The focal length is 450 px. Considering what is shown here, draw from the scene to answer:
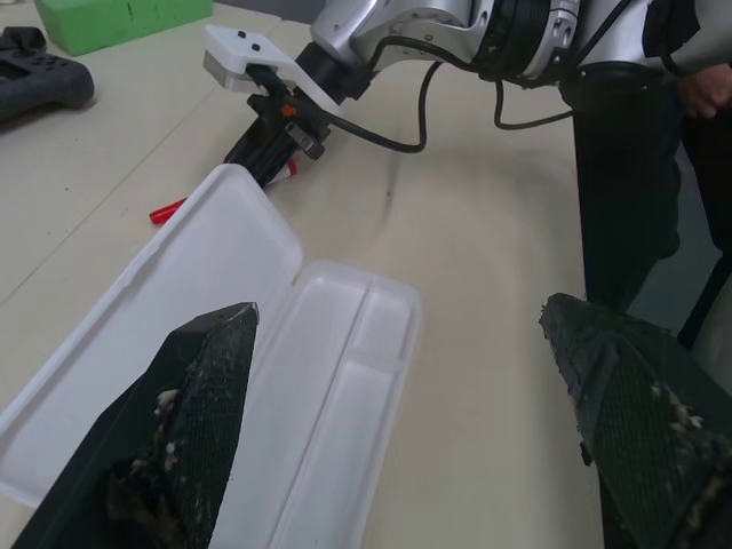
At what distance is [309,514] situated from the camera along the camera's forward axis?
0.746ft

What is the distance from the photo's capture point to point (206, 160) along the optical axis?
39.7 centimetres

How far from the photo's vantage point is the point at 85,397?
7.39 inches

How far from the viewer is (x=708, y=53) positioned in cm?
25.5

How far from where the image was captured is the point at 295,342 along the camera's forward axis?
28.7 centimetres

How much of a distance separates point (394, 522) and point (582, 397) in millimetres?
180

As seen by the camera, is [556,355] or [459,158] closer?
[556,355]

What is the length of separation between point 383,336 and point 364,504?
102 millimetres

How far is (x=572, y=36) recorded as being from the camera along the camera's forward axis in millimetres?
284

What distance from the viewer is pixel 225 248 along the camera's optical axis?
0.866 ft

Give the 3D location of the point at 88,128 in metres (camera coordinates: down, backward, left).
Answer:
(-0.139, -0.416, 0.259)

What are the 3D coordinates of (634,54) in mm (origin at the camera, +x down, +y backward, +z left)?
(-138, -273, -166)

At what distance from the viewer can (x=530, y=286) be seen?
340 millimetres

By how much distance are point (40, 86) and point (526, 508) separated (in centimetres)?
50.5

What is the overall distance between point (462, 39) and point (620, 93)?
10.9cm

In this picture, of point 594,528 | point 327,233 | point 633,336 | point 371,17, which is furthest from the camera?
point 327,233

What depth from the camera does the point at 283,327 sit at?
0.959 feet

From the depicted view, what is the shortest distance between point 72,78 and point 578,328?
1.612 feet

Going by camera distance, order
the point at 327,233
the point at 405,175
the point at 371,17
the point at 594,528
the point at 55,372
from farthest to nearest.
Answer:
the point at 405,175
the point at 327,233
the point at 371,17
the point at 594,528
the point at 55,372

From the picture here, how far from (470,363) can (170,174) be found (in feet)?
0.949

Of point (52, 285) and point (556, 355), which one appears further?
point (52, 285)

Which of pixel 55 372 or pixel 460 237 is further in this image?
pixel 460 237

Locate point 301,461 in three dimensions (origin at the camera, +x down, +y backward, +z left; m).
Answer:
(0.100, -0.242, 0.035)
